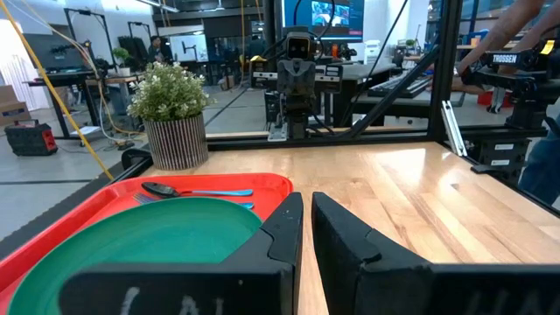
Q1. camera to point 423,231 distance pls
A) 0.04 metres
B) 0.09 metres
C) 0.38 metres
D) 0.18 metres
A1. C)

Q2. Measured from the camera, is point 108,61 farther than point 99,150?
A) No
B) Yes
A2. B)

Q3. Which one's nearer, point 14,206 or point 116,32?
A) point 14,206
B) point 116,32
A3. A)

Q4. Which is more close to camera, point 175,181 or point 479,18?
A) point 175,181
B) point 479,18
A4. A)

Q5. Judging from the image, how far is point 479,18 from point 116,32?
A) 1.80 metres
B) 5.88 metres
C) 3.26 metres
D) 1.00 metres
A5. B)

